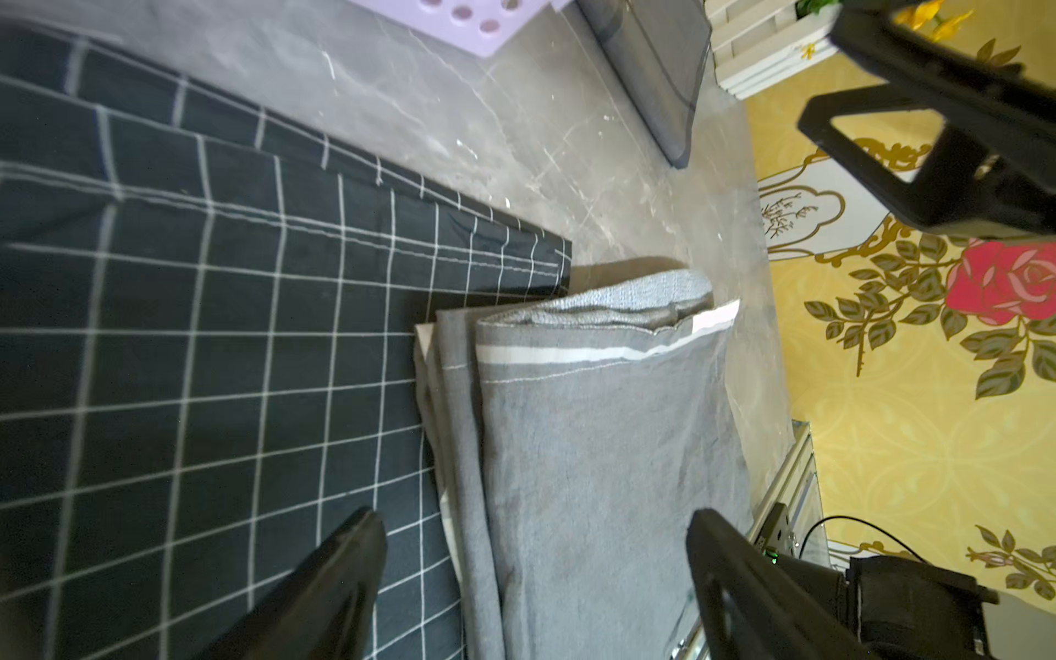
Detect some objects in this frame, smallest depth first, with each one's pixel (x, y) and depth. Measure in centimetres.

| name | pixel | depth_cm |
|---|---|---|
| black checkered cloth | [212, 300] | 10.2 |
| gray folded cloth | [576, 441] | 18.0 |
| dark gray folded fabric | [658, 51] | 32.6 |
| white wooden planter box | [757, 45] | 41.9 |

